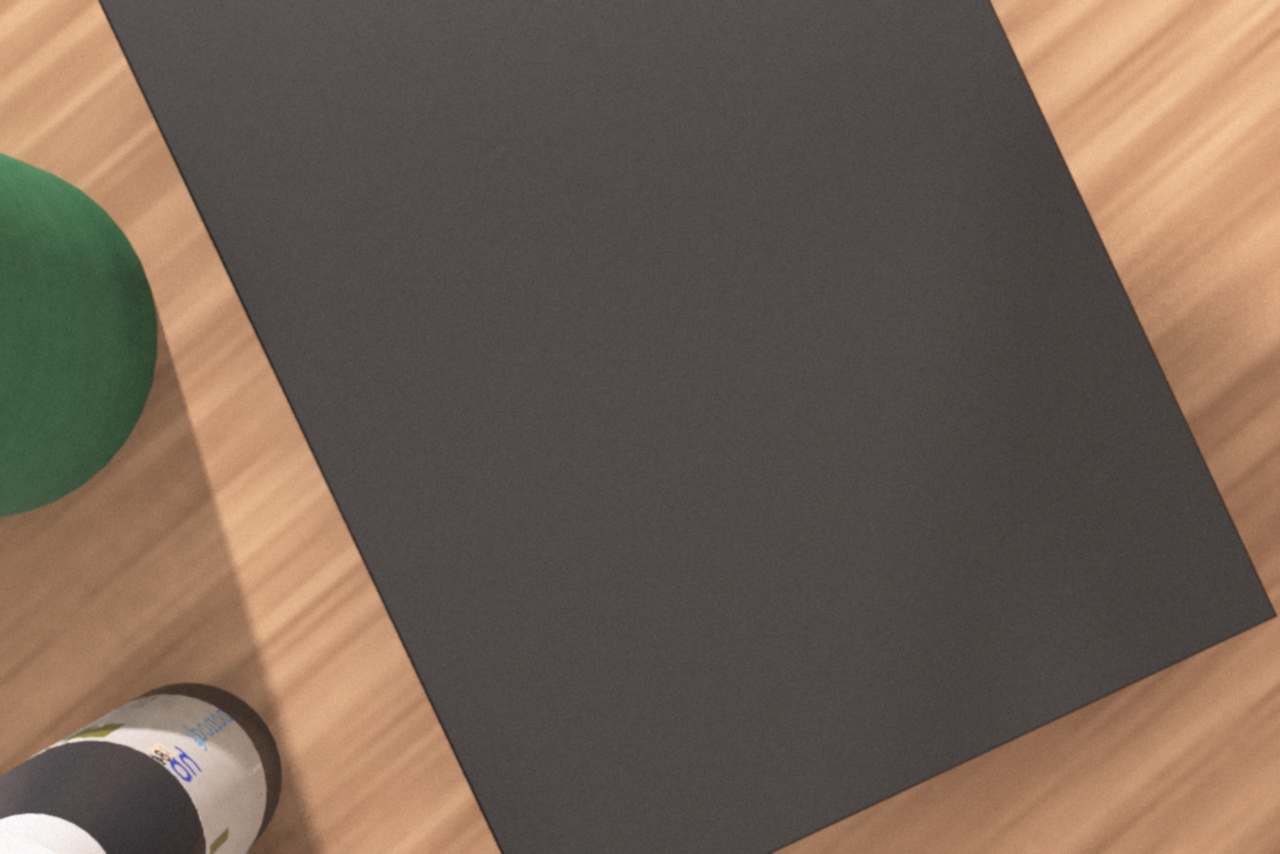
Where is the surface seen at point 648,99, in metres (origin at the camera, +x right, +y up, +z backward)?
(0.002, 0.067, -0.312)

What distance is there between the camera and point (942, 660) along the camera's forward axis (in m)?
0.313

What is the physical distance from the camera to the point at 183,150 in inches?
12.28

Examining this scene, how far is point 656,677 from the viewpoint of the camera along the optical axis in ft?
1.027

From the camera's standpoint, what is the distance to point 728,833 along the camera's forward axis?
1.028 feet

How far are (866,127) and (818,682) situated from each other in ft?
0.377

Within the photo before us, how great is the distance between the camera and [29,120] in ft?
1.124

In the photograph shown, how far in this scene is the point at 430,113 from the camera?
0.312 meters

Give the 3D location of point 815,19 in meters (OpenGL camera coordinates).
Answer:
(0.036, 0.084, -0.312)

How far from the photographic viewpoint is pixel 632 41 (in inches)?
12.27

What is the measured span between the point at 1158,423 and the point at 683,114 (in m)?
0.117

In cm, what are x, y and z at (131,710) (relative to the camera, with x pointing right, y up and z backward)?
(-10.5, -5.8, -31.2)

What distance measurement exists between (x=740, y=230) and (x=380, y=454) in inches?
3.44

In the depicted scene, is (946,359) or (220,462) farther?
(220,462)

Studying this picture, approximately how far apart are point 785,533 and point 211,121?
5.73 inches

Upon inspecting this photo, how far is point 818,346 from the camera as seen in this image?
1.025ft

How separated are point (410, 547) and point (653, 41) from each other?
0.116m

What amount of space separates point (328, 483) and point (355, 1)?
99mm

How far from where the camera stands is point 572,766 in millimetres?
313
